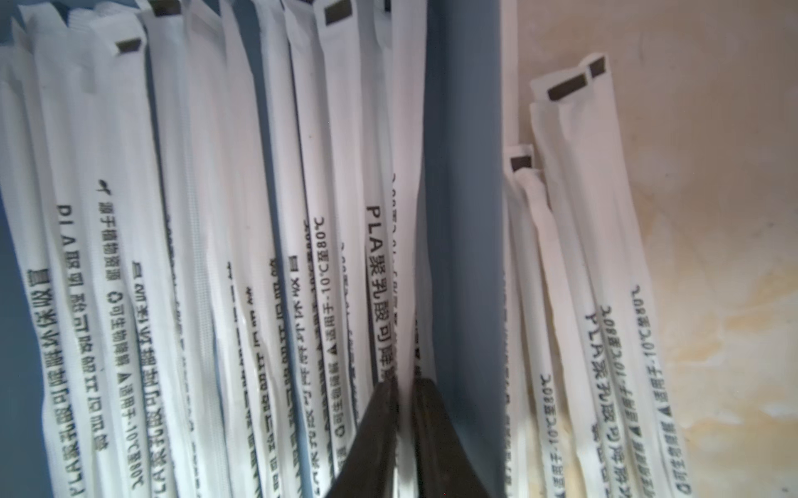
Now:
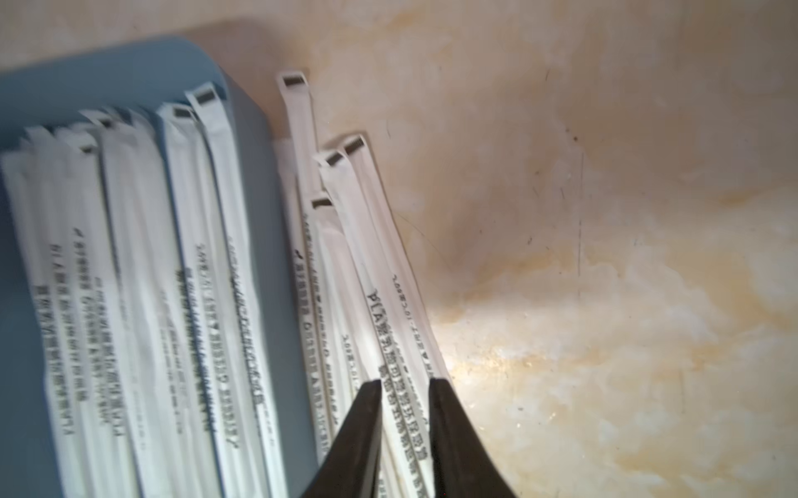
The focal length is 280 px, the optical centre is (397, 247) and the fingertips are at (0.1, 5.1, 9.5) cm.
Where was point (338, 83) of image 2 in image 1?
out of view
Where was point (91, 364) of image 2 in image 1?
[120, 397]
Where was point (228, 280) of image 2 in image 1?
[363, 279]
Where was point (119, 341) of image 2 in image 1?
[167, 364]
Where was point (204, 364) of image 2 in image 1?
[307, 408]
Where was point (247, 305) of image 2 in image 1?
[395, 315]
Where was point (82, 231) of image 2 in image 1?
[112, 185]
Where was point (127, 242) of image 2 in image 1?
[192, 206]
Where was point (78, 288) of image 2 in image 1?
[103, 277]
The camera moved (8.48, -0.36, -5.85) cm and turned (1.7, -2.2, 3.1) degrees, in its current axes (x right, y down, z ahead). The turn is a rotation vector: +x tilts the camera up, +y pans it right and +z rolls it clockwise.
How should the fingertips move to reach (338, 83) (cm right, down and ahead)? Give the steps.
Same point in image 1: out of view, so can't triangulate
Depth ≈ 14.9 cm
Right of the camera ≈ -3.2 cm
Down from the camera ≈ -8.1 cm
Offset = (right, down, depth) - fingertips = (-3.2, -8.1, 14.9) - (0.1, 5.1, 9.5) = (-3.3, -13.2, 5.4) cm
If I closed now, would that point be between the fingertips? no
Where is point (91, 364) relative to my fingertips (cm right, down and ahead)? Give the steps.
Same point in image 1: (120, 397)
Lens distortion: small
Corrected for the turn = (120, 397) rotated by (-1.7, 2.2, -3.1) degrees = (145, 417)
Parallax in x = 145 - 91 = 54 px
Pixels from centre = 145 - 397 = -252 px
Depth = (focal length · move right - pixels from centre · move ahead) / parallax = (280 · 8.48 - (-252) · (-5.85)) / 54 = (2374.4 - 1474.2) / 54 = 900.2 / 54 = 16.7 cm
Right of the camera ≈ -18.4 cm
Down from the camera ≈ 6.6 cm
Offset = (right, down, depth) - fingertips = (-18.4, 6.6, 16.7) - (0.1, 5.1, 9.5) = (-18.5, 1.5, 7.2) cm
If I closed now, would that point be between the fingertips? no
